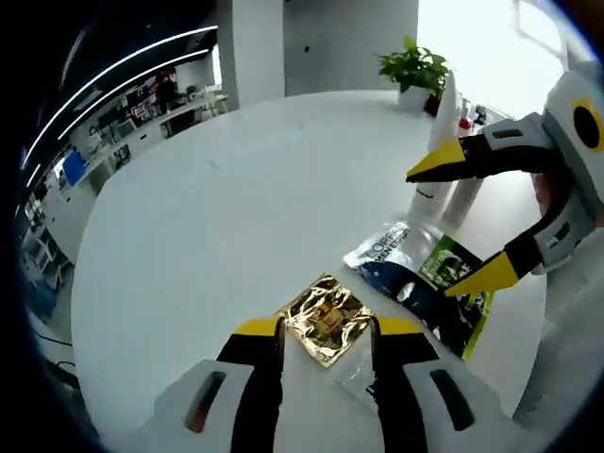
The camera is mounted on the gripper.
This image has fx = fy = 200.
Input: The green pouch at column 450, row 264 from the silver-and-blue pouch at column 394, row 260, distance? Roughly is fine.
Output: 7 cm
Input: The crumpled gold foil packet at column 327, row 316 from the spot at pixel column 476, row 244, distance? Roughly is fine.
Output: 21 cm
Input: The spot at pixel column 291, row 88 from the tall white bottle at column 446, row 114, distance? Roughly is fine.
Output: 346 cm
